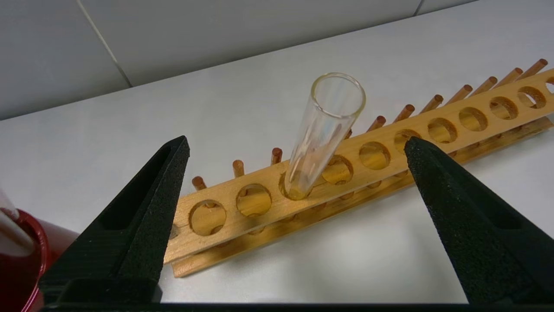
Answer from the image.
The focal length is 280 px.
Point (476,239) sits 8 centimetres from the camera.
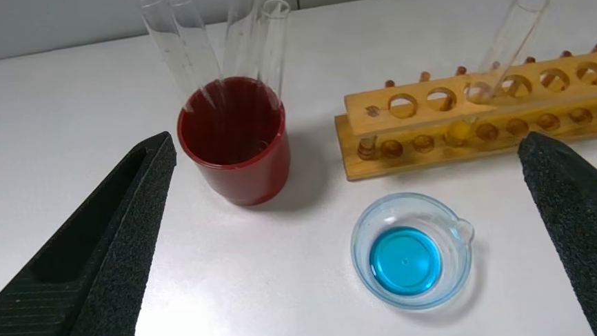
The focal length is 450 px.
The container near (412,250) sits 37 centimetres from the camera.
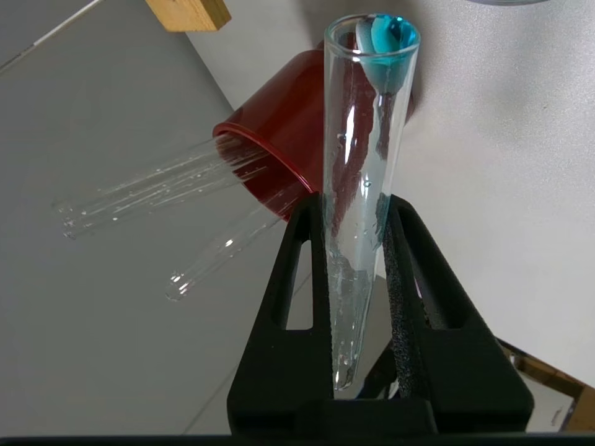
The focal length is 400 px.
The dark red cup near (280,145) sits 18 centimetres from the camera.
